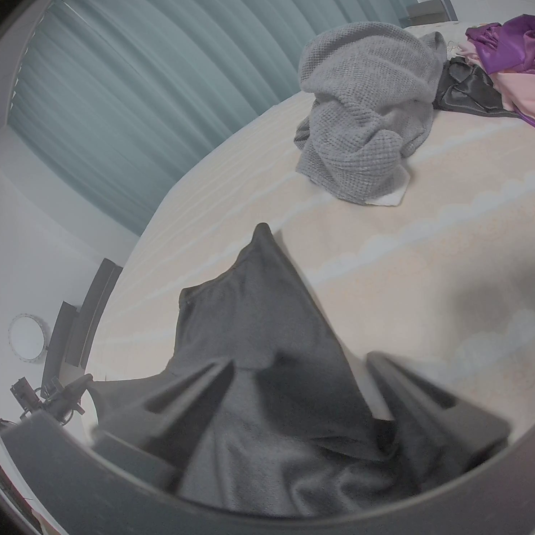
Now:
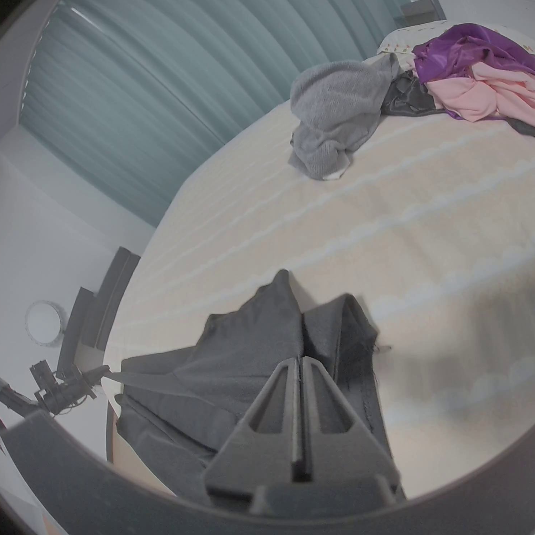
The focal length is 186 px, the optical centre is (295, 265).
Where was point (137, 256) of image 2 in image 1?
[120, 268]
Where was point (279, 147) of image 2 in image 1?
[277, 148]
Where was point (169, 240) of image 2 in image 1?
[141, 266]
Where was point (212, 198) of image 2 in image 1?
[189, 217]
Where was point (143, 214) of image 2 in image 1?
[128, 223]
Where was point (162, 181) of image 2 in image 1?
[148, 190]
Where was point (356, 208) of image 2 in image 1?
[457, 284]
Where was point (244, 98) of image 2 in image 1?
[237, 101]
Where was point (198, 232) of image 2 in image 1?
[166, 266]
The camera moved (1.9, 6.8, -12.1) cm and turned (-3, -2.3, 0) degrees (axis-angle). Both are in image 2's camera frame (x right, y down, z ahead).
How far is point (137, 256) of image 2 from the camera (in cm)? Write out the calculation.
In image 1: (120, 268)
Lens distortion: too large to triangulate
Depth ≈ 184.8 cm
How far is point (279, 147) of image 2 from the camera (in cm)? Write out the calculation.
In image 1: (277, 148)
Lens distortion: too large to triangulate
Depth ≈ 41.9 cm
